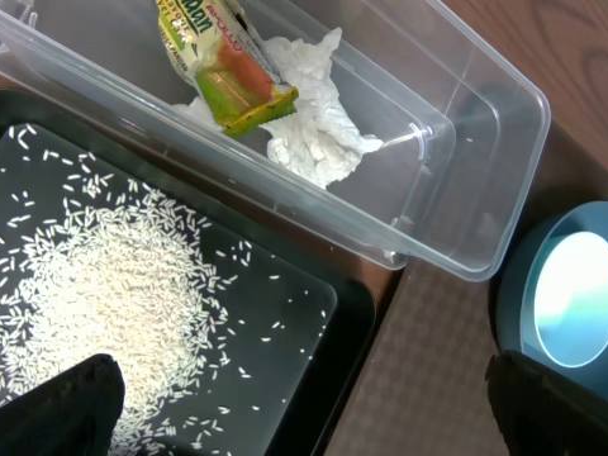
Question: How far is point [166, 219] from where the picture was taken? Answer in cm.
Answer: 27.1cm

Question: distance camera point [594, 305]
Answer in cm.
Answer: 39.2cm

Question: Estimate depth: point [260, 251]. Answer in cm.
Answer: 29.8cm

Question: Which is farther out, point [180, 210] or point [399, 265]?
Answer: point [399, 265]

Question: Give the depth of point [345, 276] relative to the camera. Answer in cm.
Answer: 32.2cm

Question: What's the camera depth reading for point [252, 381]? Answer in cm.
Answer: 29.8cm

